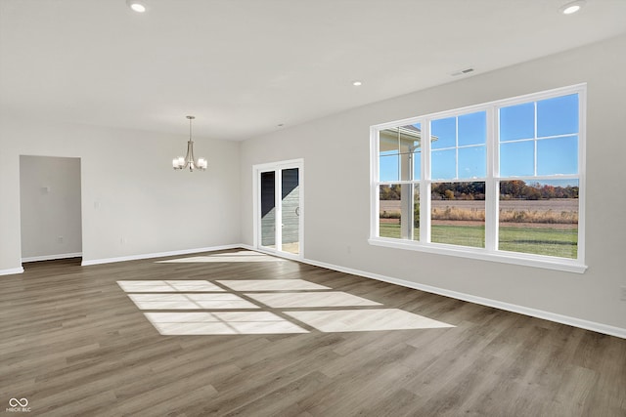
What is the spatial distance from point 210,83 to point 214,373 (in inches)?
130

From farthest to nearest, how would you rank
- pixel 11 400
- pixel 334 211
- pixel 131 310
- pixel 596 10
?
1. pixel 334 211
2. pixel 131 310
3. pixel 596 10
4. pixel 11 400

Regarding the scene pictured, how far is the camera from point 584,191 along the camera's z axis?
10.7 ft

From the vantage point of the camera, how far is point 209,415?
2018mm

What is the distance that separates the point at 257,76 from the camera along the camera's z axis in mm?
3951

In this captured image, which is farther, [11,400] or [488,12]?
[488,12]

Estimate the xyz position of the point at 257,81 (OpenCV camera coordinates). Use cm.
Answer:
(-69, -158, 412)

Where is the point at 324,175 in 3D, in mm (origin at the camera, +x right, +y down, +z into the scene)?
(203, -602, 6012)

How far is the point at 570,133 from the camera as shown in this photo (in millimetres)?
3402

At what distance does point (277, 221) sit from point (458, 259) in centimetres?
422

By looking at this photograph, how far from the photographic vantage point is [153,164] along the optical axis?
7.19 meters

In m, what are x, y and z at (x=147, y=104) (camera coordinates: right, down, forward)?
(-2.53, -1.58, 5.07)

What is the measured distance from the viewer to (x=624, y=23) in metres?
2.80

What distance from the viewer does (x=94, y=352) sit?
284 cm

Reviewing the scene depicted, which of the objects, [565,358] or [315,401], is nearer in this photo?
[315,401]

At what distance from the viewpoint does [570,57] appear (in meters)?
3.30

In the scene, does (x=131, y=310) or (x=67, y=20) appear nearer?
(x=67, y=20)

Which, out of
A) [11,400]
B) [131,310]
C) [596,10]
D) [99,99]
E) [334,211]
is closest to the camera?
[11,400]

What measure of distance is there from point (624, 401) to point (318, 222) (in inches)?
180

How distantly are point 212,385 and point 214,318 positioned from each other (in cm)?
131

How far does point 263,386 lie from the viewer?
2338mm

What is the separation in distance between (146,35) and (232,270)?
3990mm

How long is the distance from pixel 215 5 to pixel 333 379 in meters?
2.88
